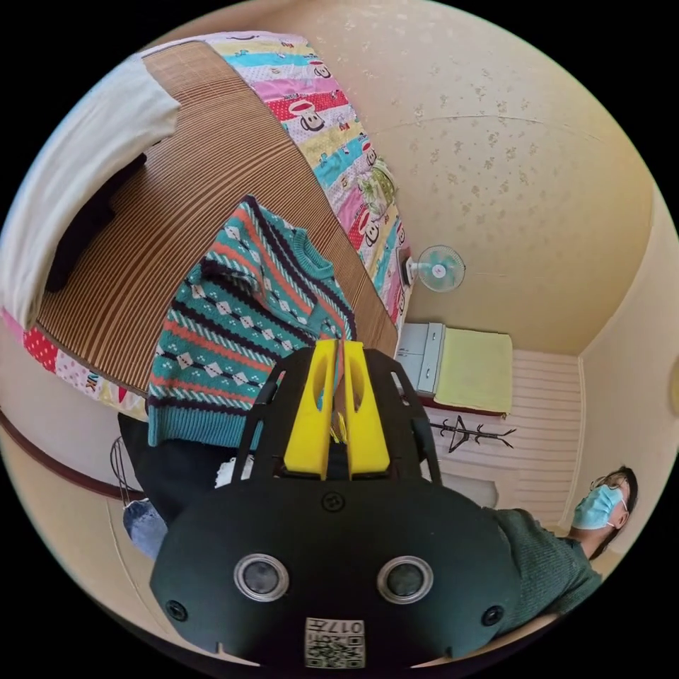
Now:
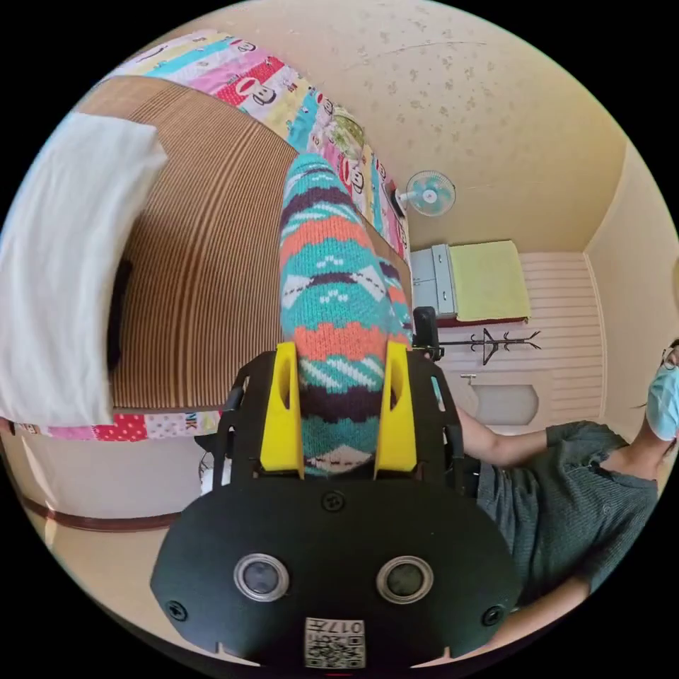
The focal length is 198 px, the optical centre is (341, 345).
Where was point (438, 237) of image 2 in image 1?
[436, 315]
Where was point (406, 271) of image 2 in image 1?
[394, 336]
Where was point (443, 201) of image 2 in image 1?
[450, 279]
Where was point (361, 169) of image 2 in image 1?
[379, 225]
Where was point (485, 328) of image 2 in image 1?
[460, 416]
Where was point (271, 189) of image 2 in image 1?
[274, 206]
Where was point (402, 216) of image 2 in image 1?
[407, 284]
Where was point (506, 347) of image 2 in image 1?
[477, 439]
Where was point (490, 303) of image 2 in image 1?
[471, 392]
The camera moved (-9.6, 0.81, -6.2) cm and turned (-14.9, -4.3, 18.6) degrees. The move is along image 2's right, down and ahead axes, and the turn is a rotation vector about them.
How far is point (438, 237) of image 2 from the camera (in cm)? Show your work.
Match in image 1: (436, 315)
Lens distortion: too large to triangulate
Estimated depth ≈ 196.4 cm
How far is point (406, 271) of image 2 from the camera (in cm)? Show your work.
Match in image 1: (394, 336)
Lens distortion: small
Without the rotation = (394, 336) rotated by (14.9, 4.3, -18.6) degrees = (399, 262)
Disparity in y = 262 - 271 = -9 px, too small to triangulate
Estimated depth ≈ 123.5 cm
